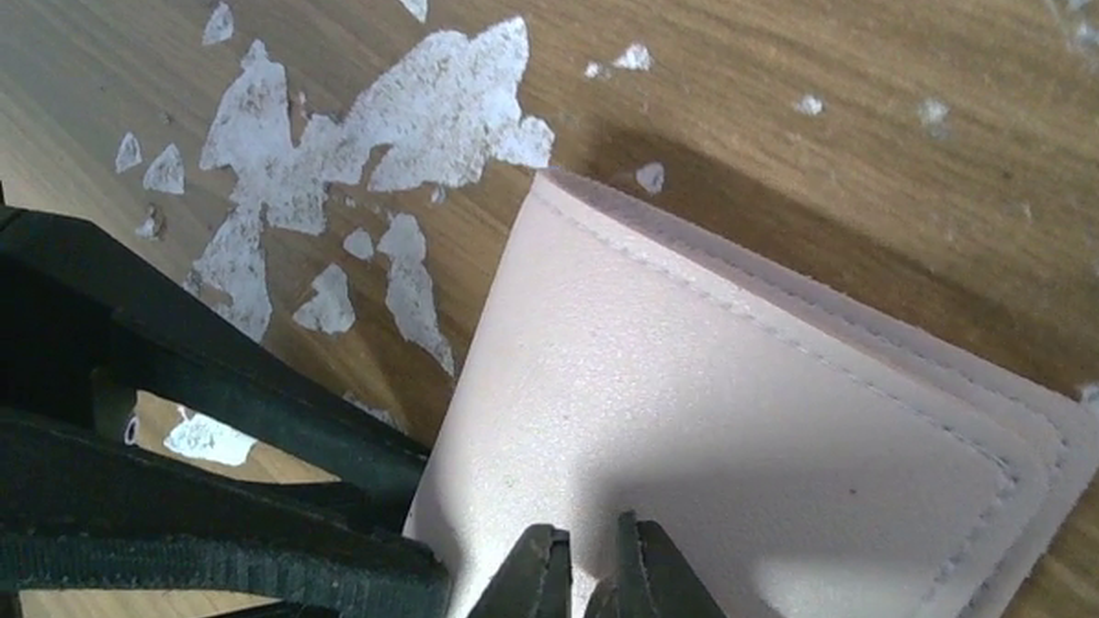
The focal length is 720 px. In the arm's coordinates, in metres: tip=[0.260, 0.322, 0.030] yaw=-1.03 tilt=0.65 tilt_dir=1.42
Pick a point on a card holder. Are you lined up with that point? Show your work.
Card holder: at (859, 482)
Spot straight below the gripper: (594, 562)
Offset right in the image ≈ 0.033 m
Offset up in the image ≈ 0.014 m
Image right, in the arm's axes = (cos(yaw), sin(yaw)) = (cos(-1.03), sin(-1.03)) = (0.515, -0.857)
Image up, in the arm's axes = (-sin(yaw), cos(yaw)) = (0.857, 0.515)
Move = offset right × image right + offset up × image up = 0.033 × (0.515, -0.857) + 0.014 × (0.857, 0.515) = (0.029, -0.021) m
New position = tip + move = (0.260, 0.322) + (0.029, -0.021) = (0.289, 0.301) m
Length of the move = √(0.029² + (-0.021)²) = 0.036 m
Lined up (within 0.02 m)? 0.036 ≥ 0.02, so no
